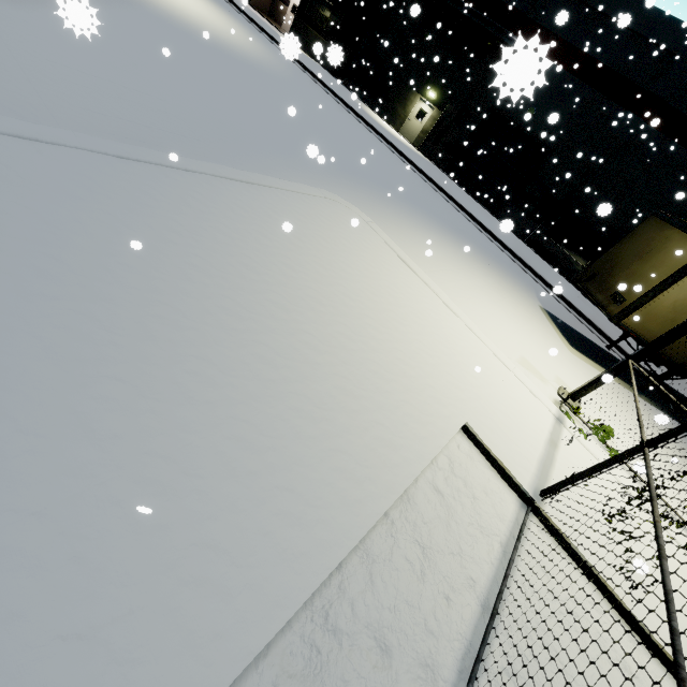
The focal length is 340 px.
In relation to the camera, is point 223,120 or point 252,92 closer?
point 223,120

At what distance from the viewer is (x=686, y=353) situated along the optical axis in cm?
1034

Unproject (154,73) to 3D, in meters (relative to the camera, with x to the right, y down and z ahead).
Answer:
(-4.13, -5.89, 7.49)

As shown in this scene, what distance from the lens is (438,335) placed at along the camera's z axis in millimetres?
5695

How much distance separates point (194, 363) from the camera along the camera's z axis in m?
2.84

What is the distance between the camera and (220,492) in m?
2.28

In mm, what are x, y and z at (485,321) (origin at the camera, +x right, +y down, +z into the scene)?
(3439, -532, 8305)

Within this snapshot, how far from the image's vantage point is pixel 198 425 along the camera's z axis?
8.20 feet

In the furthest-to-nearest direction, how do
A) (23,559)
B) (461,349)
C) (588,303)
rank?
(588,303)
(461,349)
(23,559)

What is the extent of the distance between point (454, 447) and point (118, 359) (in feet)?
11.8

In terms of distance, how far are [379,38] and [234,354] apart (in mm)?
31265

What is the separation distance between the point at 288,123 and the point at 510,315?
8.91 metres

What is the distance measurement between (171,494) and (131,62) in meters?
9.16

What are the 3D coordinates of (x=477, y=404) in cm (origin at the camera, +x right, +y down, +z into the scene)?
(189, 86, 486)

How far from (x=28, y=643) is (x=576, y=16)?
28.7 metres

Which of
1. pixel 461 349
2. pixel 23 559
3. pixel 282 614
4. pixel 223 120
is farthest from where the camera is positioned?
pixel 223 120

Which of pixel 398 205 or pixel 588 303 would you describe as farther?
pixel 588 303

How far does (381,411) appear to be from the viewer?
3.67m

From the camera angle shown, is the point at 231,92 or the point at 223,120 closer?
the point at 223,120

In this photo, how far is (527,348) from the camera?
28.3 feet

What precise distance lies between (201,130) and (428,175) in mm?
14149

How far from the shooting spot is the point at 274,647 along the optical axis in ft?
6.61

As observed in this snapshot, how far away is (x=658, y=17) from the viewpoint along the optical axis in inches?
645
